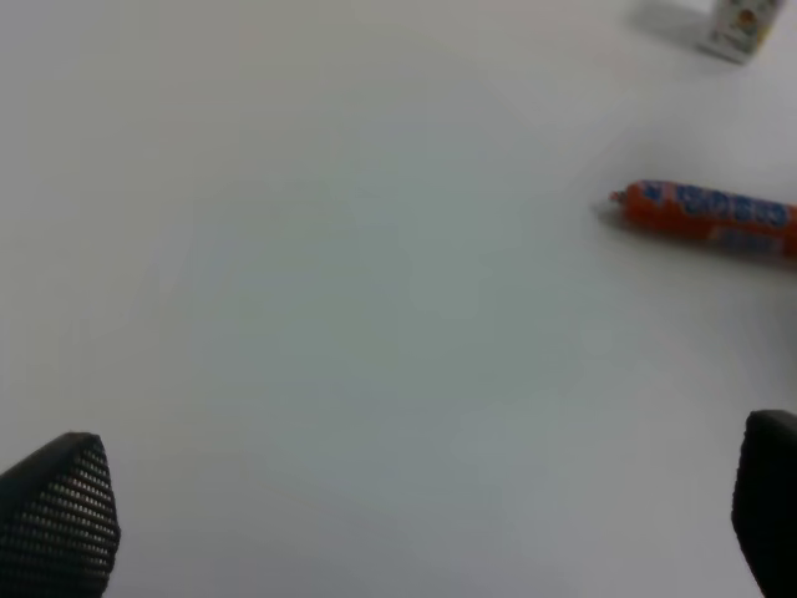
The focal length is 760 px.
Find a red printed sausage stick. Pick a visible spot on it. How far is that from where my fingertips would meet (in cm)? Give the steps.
Where the fingertips would meet: pixel (425, 477), depth ~ 12.0 cm
Red printed sausage stick: pixel (724, 218), depth ~ 41.7 cm
Ahead = object depth - fingertip depth = 41.7 - 12.0 = 29.7 cm
Right of the fingertips ~ 17.2 cm
Down from the fingertips ~ -7.3 cm
Total distance = sqrt(ahead**2 + right**2 + down**2) = sqrt(29.7**2 + 17.2**2 + (-7.3)**2) = 35.1 cm
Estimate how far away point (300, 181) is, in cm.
45.5
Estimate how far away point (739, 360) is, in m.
0.400
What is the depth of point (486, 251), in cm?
43.2
